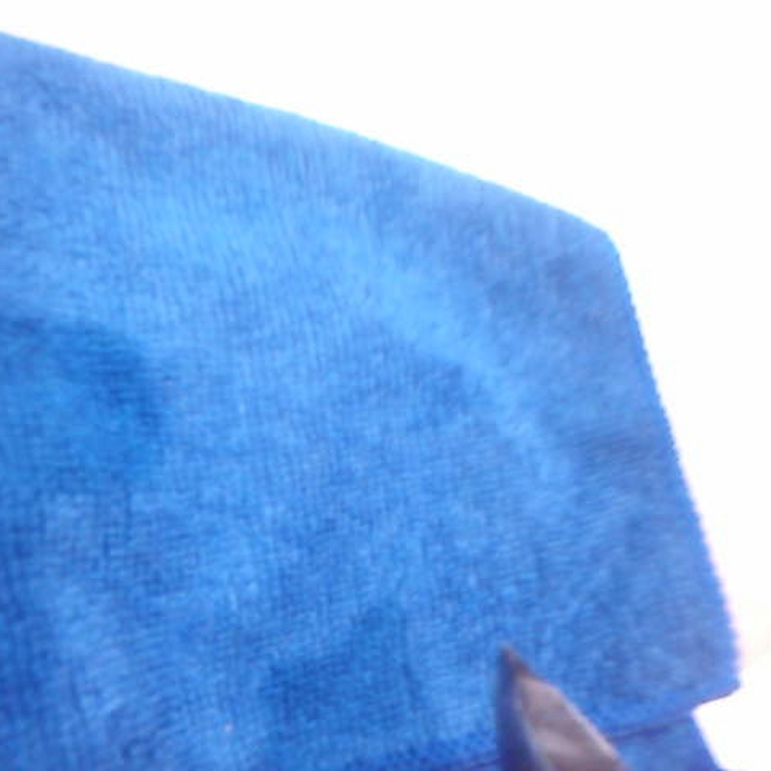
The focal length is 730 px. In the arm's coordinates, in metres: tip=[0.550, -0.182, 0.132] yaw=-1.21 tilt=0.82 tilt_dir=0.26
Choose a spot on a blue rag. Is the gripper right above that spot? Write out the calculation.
Blue rag: at (267, 416)
Spot straight below the gripper: (229, 668)
Offset right in the image ~ 0.004 m
Offset up in the image ~ 0.042 m
Image right, in the arm's axes = (cos(yaw), sin(yaw)) = (cos(-1.21), sin(-1.21)) = (0.353, -0.936)
Image up, in the arm's axes = (-sin(yaw), cos(yaw)) = (0.936, 0.353)
Move = offset right * image right + offset up * image up = 0.004 * (0.353, -0.936) + 0.042 * (0.936, 0.353) = (0.041, 0.011) m
Goal = tip + move = (0.550, -0.182) + (0.041, 0.011) = (0.591, -0.171) m
Length of the move = sqrt(0.041**2 + 0.011**2) = 0.042 m
Lined up (within 0.02 m)? 0.042 >= 0.02, so no
